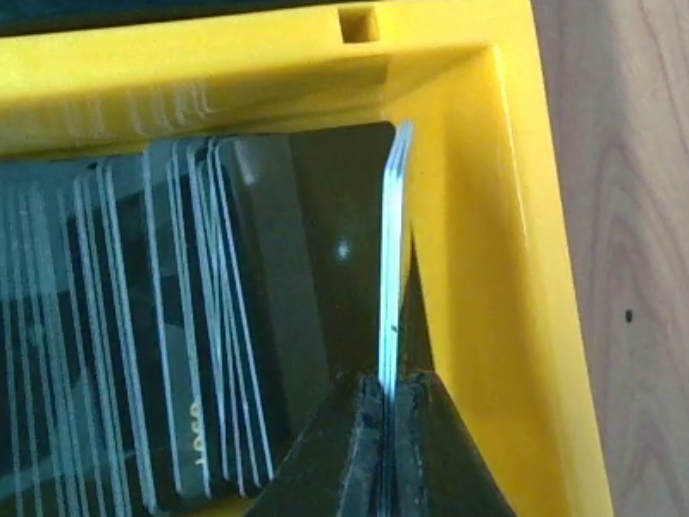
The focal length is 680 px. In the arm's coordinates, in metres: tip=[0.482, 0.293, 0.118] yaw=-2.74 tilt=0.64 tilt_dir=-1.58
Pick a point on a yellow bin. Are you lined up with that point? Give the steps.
Yellow bin: at (446, 62)
Going straight down, the gripper lands at: (307, 329)
Gap right in the image: about 0.020 m
Gap up in the image: about 0.057 m
Image right, in the arm's axes = (cos(yaw), sin(yaw)) = (cos(-2.74), sin(-2.74)) = (-0.920, -0.391)
Image up, in the arm's axes = (-sin(yaw), cos(yaw)) = (0.391, -0.920)
Move = gap right * image right + gap up * image up = 0.020 * (-0.920, -0.391) + 0.057 * (0.391, -0.920) = (0.004, -0.060) m
Target = tip + move = (0.482, 0.293) + (0.004, -0.060) = (0.486, 0.233) m
Length of the move = sqrt(0.004^2 + (-0.060)^2) = 0.060 m
Lined up (within 0.02 m)? 0.060 >= 0.02, so no
